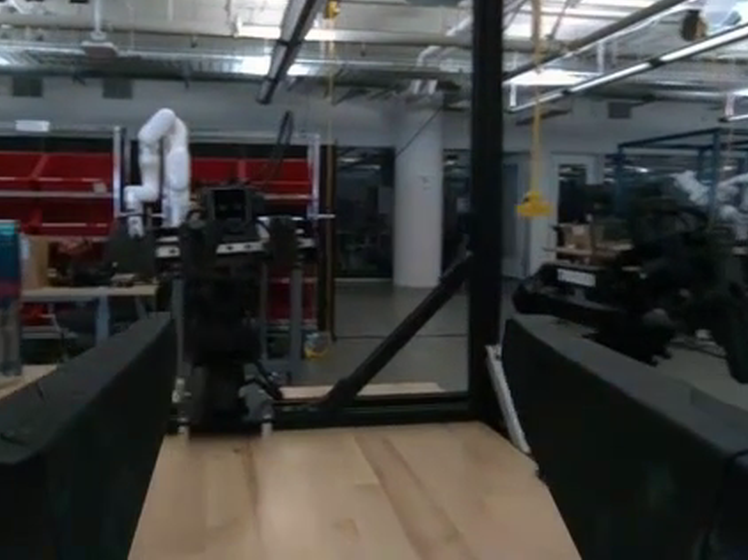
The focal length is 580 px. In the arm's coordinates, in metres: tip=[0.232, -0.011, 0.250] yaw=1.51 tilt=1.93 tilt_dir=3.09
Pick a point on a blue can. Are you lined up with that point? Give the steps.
Blue can: pixel (0, 233)
Going straight down, the gripper lands: below the picture
Gap right in the picture ≈ -0.257 m
Gap up in the picture ≈ 0.351 m
Picture right, in the arm's axes = (cos(yaw), sin(yaw)) = (cos(1.51), sin(1.51)) = (0.061, 0.998)
Picture up, in the arm's axes = (-sin(yaw), cos(yaw)) = (-0.998, 0.061)
Move = gap right × picture right + gap up × picture up = -0.257 × (0.061, 0.998) + 0.351 × (-0.998, 0.061) = (-0.366, -0.235) m
Target = tip + move = (0.232, -0.011) + (-0.366, -0.235) = (-0.134, -0.246) m
Distance to move = √((-0.366)² + (-0.235)²) = 0.435 m
Lined up (within 0.02 m)? 0.435 ≥ 0.02, so no
